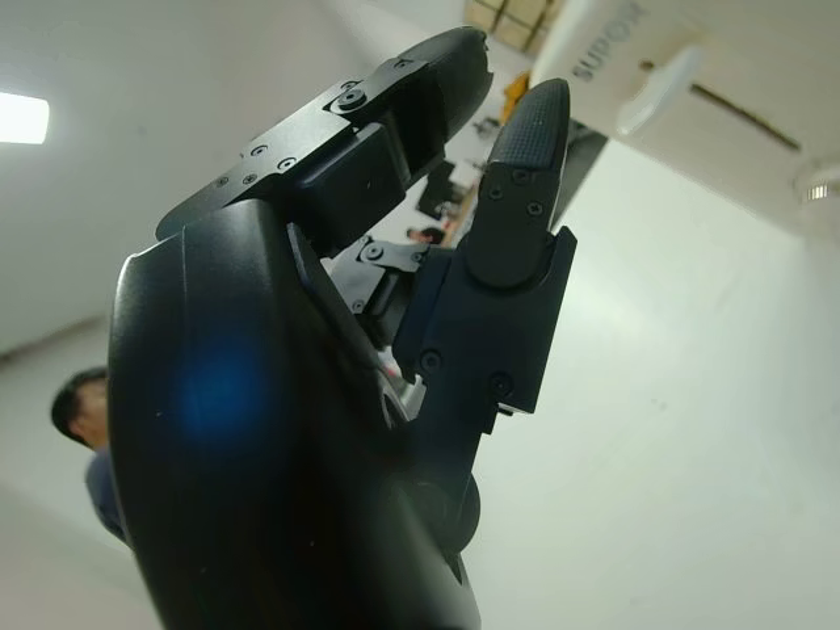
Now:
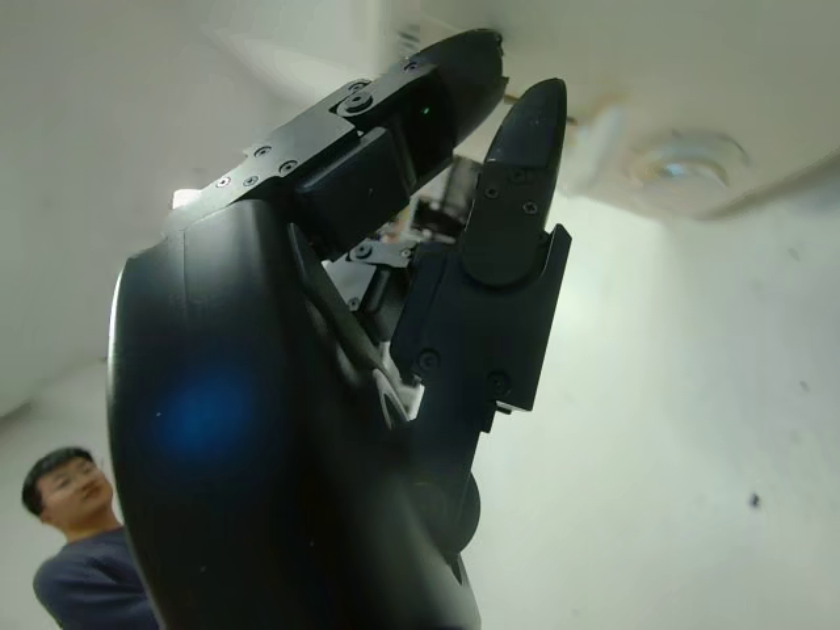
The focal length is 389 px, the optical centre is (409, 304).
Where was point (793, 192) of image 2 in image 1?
out of view
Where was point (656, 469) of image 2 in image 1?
[757, 484]
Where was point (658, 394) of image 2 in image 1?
[771, 411]
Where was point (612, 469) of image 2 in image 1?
[700, 479]
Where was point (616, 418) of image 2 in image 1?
[713, 429]
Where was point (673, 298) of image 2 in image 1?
[805, 317]
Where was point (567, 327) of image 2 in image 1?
[663, 332]
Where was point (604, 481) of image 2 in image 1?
[689, 489]
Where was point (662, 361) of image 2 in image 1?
[781, 379]
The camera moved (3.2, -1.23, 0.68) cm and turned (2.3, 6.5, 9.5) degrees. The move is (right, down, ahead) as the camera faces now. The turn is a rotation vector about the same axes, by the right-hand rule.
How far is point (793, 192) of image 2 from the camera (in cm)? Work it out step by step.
Match in image 1: out of view, so can't triangulate
Estimated depth ≈ 14.1 cm
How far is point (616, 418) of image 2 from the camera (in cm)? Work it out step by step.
Match in image 1: (713, 429)
Lens distortion: small
Corrected for the turn = (713, 429) rotated by (-2.3, -6.5, -9.5) degrees = (666, 391)
Parallax in x = 666 - 616 = 50 px
Pixels from centre = 666 - 409 = 257 px
Depth = (focal length · move right - pixels from centre · move ahead) / parallax = (389 · 3.2 - 257 · 0.68) / 50 = (1244.8 - 174.76) / 50 = 1070.04 / 50 = 21.4 cm
